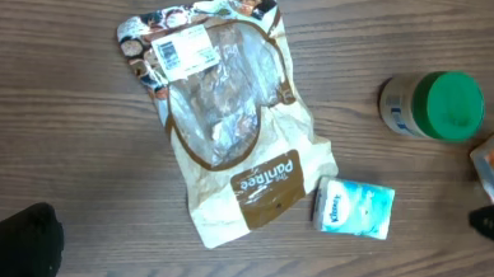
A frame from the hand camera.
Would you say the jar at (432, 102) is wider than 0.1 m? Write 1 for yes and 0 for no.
0
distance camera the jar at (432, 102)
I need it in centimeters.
Seen from the camera, the jar at (432, 102) lies at a depth of 37.4 cm.
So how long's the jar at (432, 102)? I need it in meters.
In the real world, the longest dimension of the jar at (432, 102) is about 0.100 m.
